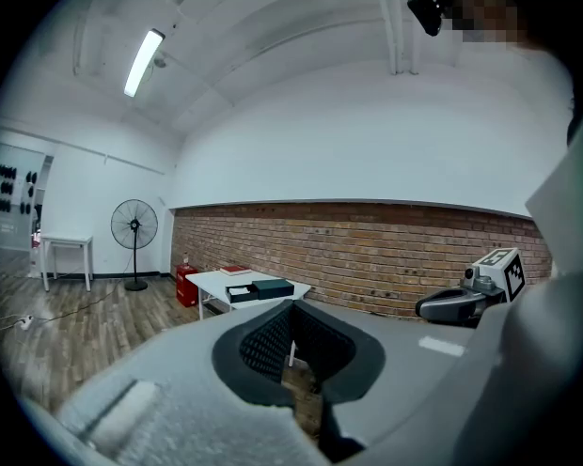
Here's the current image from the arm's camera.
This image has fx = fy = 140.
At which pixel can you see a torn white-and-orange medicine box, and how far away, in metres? I don't see the torn white-and-orange medicine box anywhere in the frame.
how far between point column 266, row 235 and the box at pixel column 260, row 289 0.65 metres
